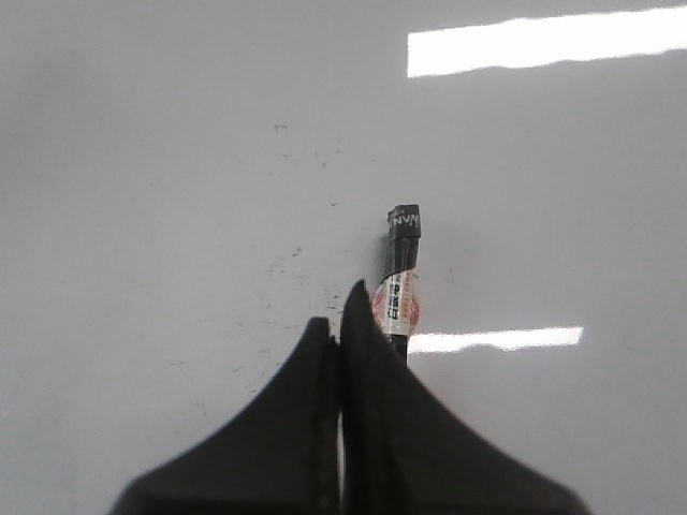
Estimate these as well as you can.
[request] how far between the spot at [82, 401] and the spot at [256, 75]
(Unit: cm) Answer in JSON.
[reply] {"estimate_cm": 25}
[request] Distance, the spot at [277, 46] to the spot at [67, 219]? (Unit: cm) Answer in JSON.
[reply] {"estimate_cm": 19}
[request] For the log: distance between the spot at [472, 190] and the spot at [505, 107]? (Unit: cm) Answer in JSON.
[reply] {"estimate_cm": 7}
[request] Which is at a greater distance from the camera, the spot at [441, 407] or the spot at [67, 219]? Answer in JSON.
[reply] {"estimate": "spot at [67, 219]"}
[request] closer to camera: the spot at [277, 46] or the spot at [82, 401]? Answer in JSON.
[reply] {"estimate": "spot at [82, 401]"}
[request] So how far away from us is the spot at [472, 190] in this picture? (Unit: cm) Answer in JSON.
[reply] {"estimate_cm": 36}
